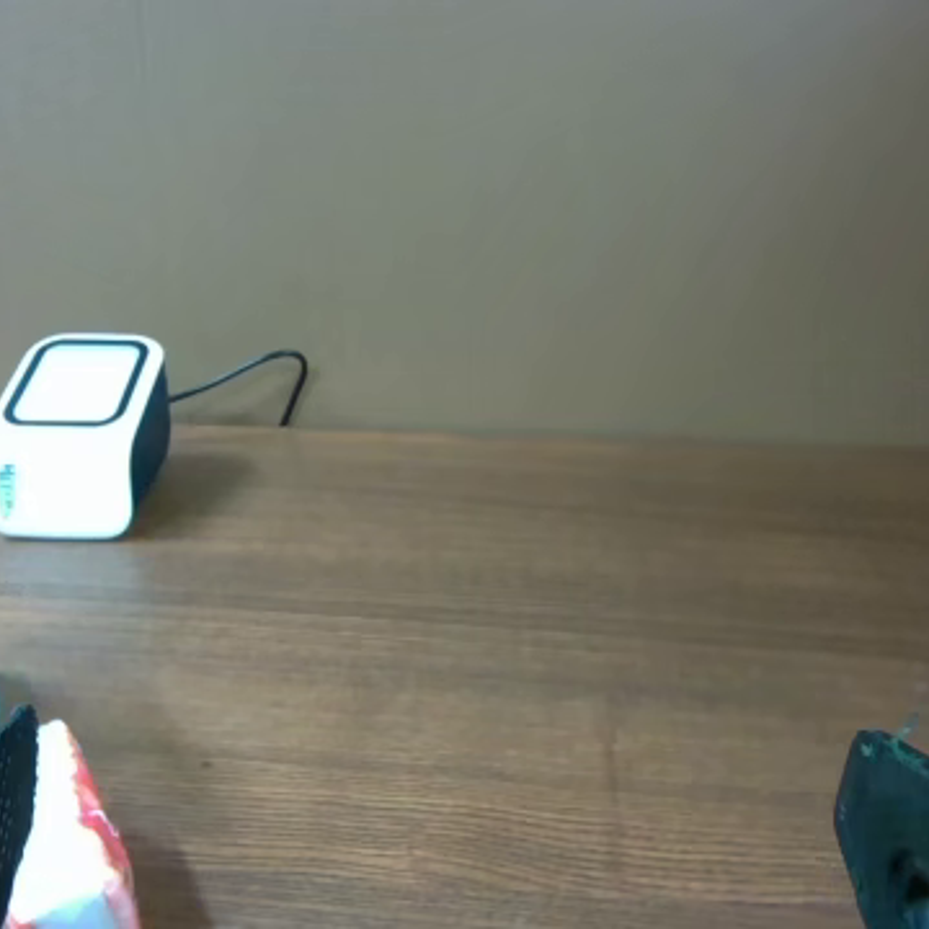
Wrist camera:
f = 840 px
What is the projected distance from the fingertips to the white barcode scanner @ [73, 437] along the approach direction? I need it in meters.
About 0.36 meters, forward only.
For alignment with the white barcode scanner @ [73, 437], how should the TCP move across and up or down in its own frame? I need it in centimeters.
Move the gripper 21 centimeters left and 11 centimeters down.
